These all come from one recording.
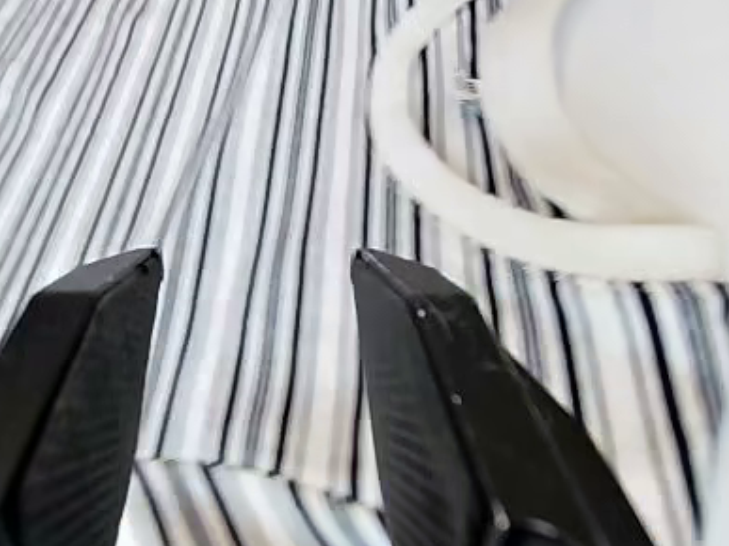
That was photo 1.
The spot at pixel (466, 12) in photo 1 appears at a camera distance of 10 inches.
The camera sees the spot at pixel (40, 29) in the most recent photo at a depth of 12 inches.
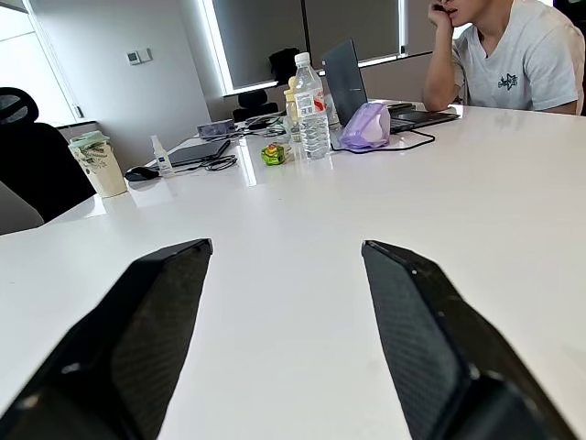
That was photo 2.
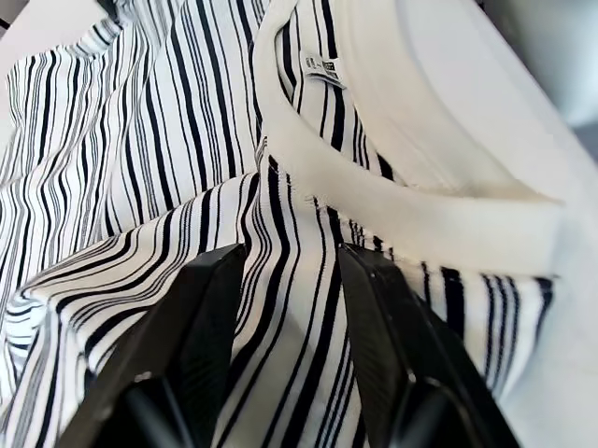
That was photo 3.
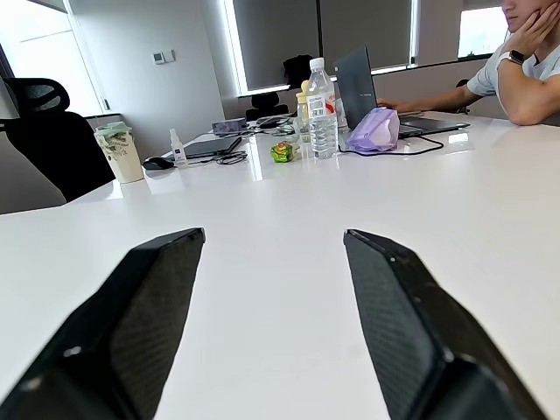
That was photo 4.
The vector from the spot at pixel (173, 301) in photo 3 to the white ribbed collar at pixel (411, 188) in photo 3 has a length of 3 inches.
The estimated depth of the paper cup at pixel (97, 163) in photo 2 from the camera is 26 inches.
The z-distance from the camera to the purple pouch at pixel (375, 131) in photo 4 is 25 inches.
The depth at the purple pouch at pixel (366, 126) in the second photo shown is 25 inches.
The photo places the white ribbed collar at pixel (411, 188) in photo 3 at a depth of 4 inches.
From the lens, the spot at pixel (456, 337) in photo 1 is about 3 inches away.
